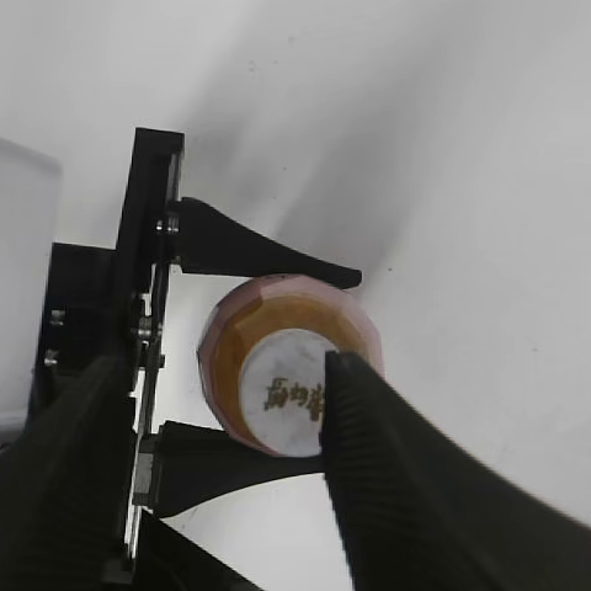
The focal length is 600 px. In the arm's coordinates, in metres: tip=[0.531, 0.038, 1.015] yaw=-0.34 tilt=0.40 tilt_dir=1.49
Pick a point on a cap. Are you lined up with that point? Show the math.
Cap: at (293, 397)
Spot straight below the gripper: (234, 374)
Offset right in the picture ≈ 0.014 m
Offset up in the picture ≈ -0.004 m
Picture right, in the arm's axes = (cos(yaw), sin(yaw)) = (cos(-0.34), sin(-0.34)) = (0.943, -0.333)
Picture up, in the arm's axes = (-sin(yaw), cos(yaw)) = (0.333, 0.943)
Move = offset right * picture right + offset up * picture up = 0.014 * (0.943, -0.333) + (-0.004) * (0.333, 0.943) = (0.012, -0.008) m
Target = tip + move = (0.531, 0.038) + (0.012, -0.008) = (0.543, 0.030) m
Length of the move = sqrt(0.012^2 + (-0.008)^2) = 0.014 m
Lined up (within 0.02 m)? 0.014 < 0.02, so yes
